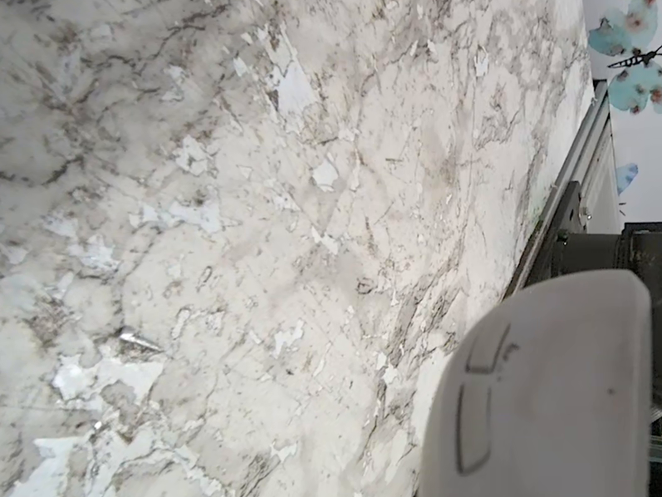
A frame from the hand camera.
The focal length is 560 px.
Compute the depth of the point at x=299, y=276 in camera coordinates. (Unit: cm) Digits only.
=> 25.2
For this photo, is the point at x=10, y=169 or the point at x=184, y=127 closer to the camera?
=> point at x=10, y=169
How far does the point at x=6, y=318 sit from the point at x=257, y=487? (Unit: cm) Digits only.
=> 10.7
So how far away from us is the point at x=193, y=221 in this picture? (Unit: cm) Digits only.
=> 21.5
